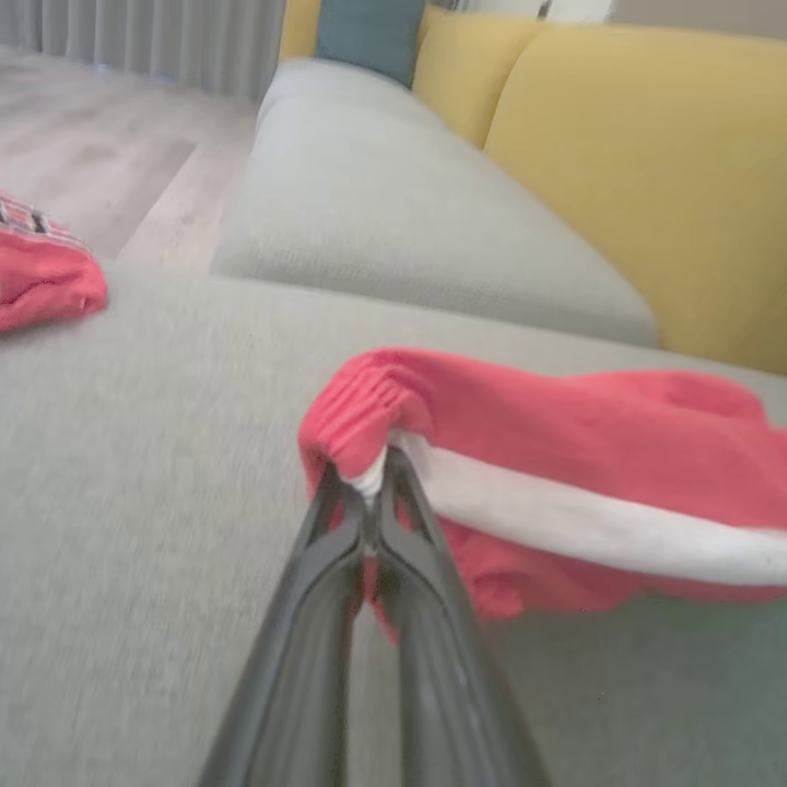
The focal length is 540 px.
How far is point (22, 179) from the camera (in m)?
1.42
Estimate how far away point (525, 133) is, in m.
1.24
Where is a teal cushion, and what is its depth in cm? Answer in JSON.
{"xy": [369, 28], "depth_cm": 229.4}
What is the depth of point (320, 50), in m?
2.31
